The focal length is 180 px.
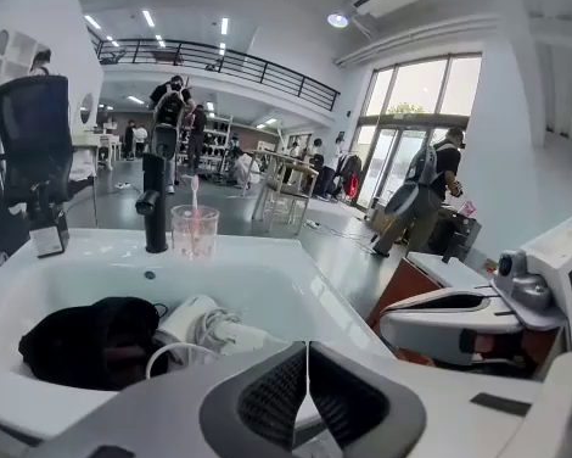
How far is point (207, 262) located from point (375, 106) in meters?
5.894

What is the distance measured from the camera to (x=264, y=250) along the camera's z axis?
1.431 ft

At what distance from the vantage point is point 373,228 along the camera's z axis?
10.709 feet

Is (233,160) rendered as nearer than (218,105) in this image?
Yes

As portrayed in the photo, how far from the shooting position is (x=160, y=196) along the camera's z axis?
1.011 feet

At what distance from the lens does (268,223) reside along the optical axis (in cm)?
209.0

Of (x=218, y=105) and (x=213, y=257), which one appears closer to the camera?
(x=213, y=257)

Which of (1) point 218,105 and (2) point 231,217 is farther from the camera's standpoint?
(1) point 218,105

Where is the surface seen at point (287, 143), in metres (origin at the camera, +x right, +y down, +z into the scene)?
(0.026, -2.750, 5.722)

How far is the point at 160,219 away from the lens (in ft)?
1.053

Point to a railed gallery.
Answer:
[218,55]

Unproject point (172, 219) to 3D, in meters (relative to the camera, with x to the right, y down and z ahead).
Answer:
(-0.204, -0.020, 0.311)

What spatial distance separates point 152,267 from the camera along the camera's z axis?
305 millimetres

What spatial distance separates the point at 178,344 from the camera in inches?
8.38

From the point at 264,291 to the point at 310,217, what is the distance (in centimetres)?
246.7

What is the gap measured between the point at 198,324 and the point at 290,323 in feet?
0.525

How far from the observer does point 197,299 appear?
0.973 ft

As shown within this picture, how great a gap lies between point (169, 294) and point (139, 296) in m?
0.062
